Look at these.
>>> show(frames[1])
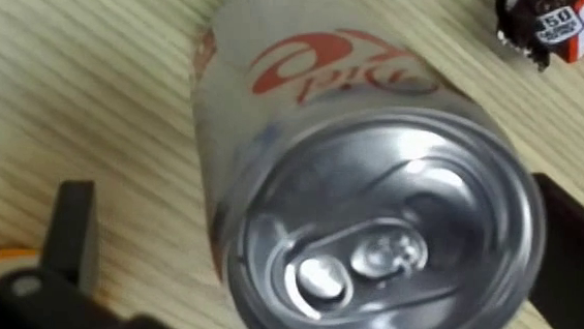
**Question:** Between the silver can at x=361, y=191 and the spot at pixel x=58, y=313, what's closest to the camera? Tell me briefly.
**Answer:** The spot at pixel x=58, y=313, I think.

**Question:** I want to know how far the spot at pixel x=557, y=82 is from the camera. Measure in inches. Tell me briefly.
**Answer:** Somewhere near 9.6 inches.

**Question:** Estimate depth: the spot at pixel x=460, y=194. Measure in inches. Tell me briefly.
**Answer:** 5.2 inches or so.

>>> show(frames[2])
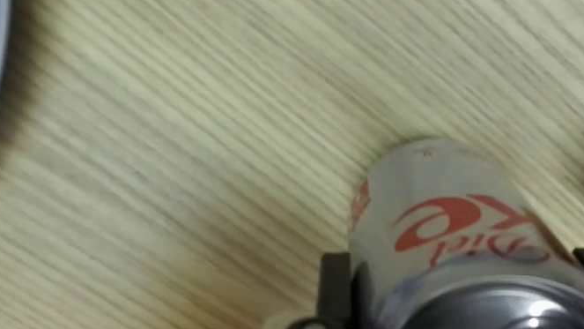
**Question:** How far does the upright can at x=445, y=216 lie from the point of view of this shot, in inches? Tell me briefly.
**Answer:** The depth is 5.8 inches.

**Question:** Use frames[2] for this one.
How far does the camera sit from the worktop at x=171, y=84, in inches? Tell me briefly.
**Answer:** About 8.6 inches from the camera.

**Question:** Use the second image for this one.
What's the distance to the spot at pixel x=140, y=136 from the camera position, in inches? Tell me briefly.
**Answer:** Estimated at 8.8 inches.

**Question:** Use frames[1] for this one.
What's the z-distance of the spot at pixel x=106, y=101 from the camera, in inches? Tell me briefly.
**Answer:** Its depth is about 8.8 inches.

